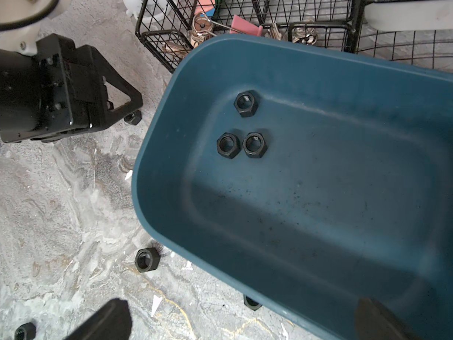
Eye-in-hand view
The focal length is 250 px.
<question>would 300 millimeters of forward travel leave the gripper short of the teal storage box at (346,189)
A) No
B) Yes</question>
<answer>A</answer>
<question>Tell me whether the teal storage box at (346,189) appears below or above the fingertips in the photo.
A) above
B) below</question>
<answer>A</answer>
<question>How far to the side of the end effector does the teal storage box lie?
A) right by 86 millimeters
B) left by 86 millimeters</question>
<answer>A</answer>
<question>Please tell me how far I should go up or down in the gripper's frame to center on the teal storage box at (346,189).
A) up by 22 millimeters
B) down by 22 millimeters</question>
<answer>B</answer>
